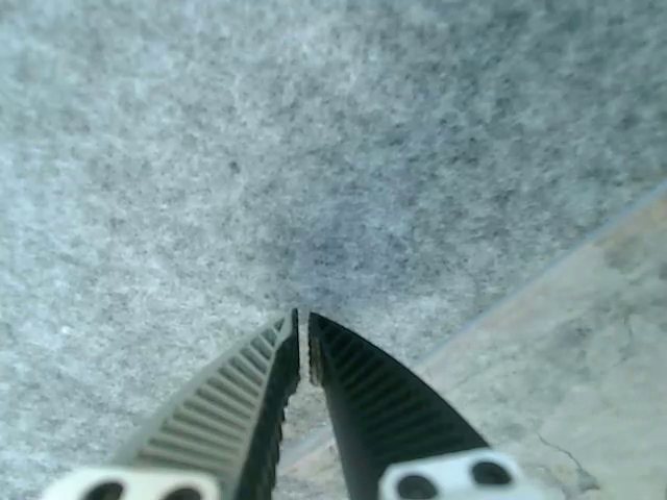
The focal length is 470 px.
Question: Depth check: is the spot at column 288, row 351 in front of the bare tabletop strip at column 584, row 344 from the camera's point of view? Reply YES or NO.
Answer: YES

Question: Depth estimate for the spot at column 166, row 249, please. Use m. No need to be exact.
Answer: Its depth is about 0.11 metres.

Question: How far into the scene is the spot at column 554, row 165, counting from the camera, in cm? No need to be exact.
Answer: That's 10 centimetres.

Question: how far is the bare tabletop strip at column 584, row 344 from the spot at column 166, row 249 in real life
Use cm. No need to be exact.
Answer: 12 centimetres

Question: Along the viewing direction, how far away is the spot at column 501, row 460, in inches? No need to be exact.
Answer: That's 3 inches.

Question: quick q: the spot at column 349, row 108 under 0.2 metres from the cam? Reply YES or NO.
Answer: YES

